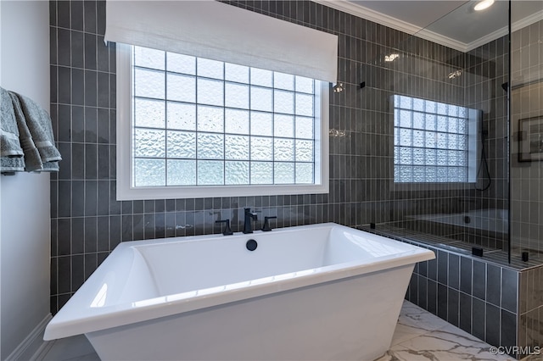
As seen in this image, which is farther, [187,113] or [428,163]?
[428,163]

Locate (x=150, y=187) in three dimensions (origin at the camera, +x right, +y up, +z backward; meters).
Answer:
(-0.91, -0.05, -1.82)

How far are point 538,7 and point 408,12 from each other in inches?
41.0

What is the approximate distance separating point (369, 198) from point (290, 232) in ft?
3.66

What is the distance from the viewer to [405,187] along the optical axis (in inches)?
106

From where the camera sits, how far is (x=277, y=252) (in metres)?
1.96

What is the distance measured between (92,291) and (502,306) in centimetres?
213

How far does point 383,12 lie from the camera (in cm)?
258

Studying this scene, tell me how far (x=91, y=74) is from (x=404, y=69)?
291cm

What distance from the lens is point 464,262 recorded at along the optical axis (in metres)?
1.66

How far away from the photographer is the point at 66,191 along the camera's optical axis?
163 cm

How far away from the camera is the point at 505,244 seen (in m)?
1.66

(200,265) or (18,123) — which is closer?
(18,123)

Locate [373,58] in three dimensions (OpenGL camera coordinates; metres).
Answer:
(1.13, 1.34, -2.67)

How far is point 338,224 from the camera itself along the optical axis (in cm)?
224

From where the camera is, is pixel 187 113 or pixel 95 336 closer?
pixel 95 336

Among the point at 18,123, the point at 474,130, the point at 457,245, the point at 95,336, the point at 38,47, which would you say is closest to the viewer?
the point at 95,336

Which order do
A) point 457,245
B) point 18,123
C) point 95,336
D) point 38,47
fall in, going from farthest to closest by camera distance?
point 457,245
point 38,47
point 18,123
point 95,336

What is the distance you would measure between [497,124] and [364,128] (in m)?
1.17

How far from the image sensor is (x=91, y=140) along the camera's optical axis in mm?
1679

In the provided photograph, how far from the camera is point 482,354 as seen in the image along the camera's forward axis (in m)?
1.42

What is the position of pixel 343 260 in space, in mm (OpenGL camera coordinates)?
(579, -648, -1962)

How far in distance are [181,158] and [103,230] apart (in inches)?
29.1
